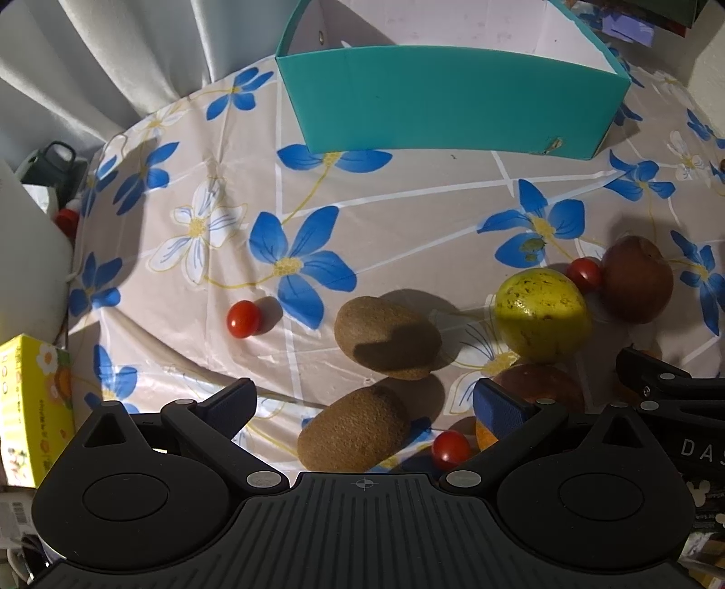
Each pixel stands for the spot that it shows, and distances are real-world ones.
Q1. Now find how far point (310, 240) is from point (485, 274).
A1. roughly 12.6 cm

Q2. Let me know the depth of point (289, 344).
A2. roughly 21.7 cm

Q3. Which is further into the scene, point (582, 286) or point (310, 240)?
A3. point (310, 240)

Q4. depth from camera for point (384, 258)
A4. roughly 22.9 cm

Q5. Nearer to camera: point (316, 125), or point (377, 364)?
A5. point (377, 364)

